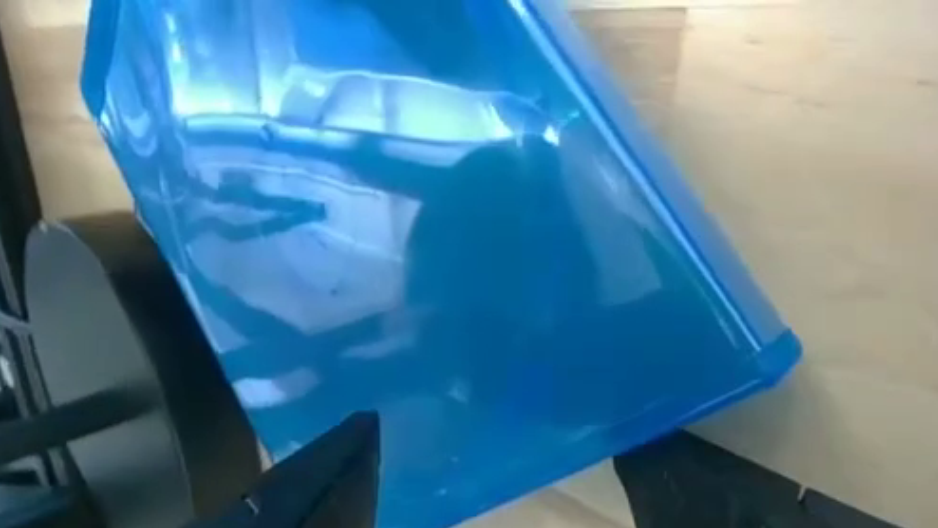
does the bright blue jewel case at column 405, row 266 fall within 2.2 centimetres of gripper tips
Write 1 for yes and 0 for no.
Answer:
0
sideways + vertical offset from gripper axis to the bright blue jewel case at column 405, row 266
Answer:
left 2.1 centimetres, then up 2.8 centimetres
